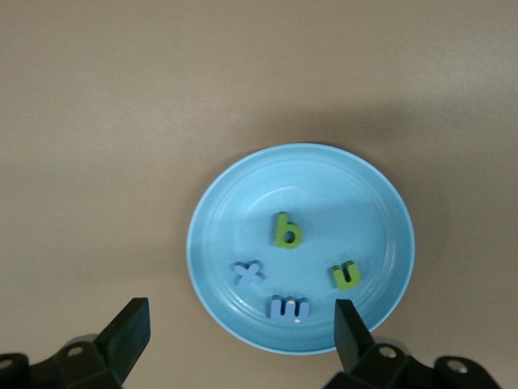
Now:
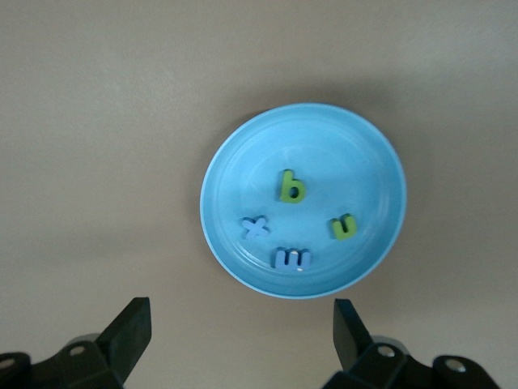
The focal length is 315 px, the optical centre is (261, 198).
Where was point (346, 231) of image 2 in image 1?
[348, 280]
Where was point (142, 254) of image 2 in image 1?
[130, 296]
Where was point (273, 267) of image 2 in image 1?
[269, 316]
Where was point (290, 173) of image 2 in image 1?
[285, 216]
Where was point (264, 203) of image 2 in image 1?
[258, 247]
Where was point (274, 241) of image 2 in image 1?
[269, 289]
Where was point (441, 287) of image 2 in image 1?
[463, 347]
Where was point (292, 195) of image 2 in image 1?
[288, 240]
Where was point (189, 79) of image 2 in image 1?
[180, 117]
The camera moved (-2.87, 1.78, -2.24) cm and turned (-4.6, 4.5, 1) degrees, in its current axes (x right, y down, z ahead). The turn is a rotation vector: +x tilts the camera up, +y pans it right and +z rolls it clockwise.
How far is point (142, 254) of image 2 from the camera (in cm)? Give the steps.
Same point in image 1: (130, 296)
Lens distortion: small
Corrected for the turn = (130, 296) rotated by (4.6, -4.5, -1) degrees = (105, 274)
Disparity in x = 105 - 142 = -37 px
Pixels from centre = 105 - 261 = -156 px
Depth = (focal length × move right - pixels from centre × move ahead) / disparity = (315 × (-2.87) - (-156) × (-2.24)) / (-37) = (-904.05 - 349.44) / (-37) = -1253.49 / (-37) = 33.9 cm
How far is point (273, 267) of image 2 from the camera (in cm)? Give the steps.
Same point in image 1: (269, 316)
Lens distortion: small
Corrected for the turn = (269, 316) rotated by (4.6, -4.5, -1) degrees = (246, 288)
Disparity in x = 246 - 273 = -27 px
Pixels from centre = 246 - 261 = -15 px
Depth = (focal length × move right - pixels from centre × move ahead) / disparity = (315 × (-2.87) - (-15) × (-2.24)) / (-27) = (-904.05 - 33.6) / (-27) = -937.65 / (-27) = 34.7 cm
